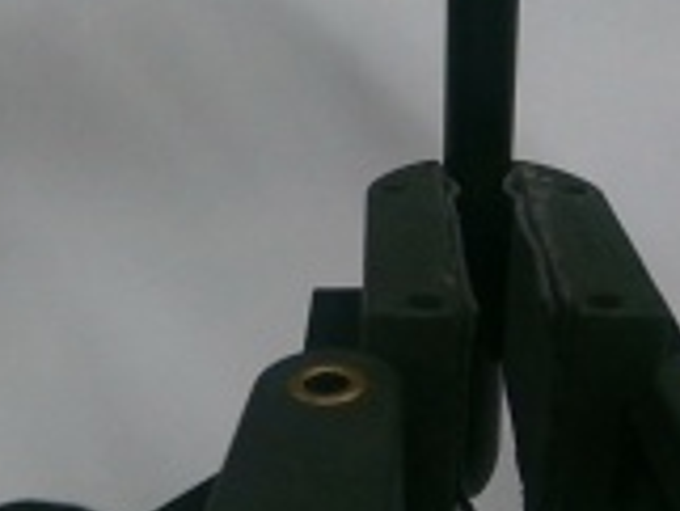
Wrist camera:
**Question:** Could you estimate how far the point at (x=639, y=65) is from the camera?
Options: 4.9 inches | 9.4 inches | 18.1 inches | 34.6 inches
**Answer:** 9.4 inches

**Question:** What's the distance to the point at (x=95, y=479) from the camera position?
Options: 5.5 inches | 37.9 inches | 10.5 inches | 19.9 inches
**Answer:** 5.5 inches

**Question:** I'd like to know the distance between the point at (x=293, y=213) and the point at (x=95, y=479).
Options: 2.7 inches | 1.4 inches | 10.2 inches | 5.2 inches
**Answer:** 2.7 inches

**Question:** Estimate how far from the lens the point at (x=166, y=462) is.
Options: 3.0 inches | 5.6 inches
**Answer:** 5.6 inches

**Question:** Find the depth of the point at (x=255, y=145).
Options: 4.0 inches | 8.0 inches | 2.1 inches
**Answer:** 8.0 inches

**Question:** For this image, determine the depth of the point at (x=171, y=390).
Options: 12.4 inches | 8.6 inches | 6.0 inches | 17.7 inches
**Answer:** 6.0 inches

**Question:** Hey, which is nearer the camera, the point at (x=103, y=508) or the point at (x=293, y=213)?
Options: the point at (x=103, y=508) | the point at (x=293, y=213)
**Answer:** the point at (x=103, y=508)

